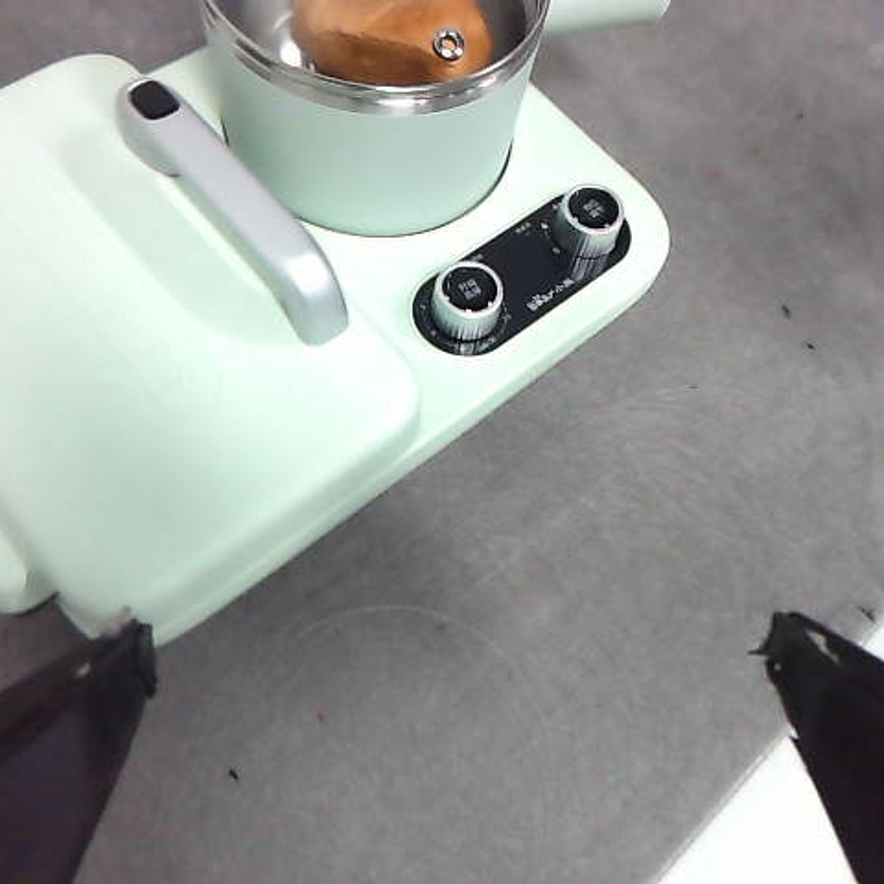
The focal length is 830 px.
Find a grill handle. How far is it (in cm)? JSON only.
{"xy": [238, 210], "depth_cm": 33.6}
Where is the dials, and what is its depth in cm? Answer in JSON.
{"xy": [468, 304], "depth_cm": 39.5}
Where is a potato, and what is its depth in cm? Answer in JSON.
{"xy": [385, 34], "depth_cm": 37.1}
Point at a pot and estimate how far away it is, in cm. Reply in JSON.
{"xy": [367, 150], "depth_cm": 36.9}
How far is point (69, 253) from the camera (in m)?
0.361
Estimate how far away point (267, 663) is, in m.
0.387
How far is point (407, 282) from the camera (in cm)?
41.4
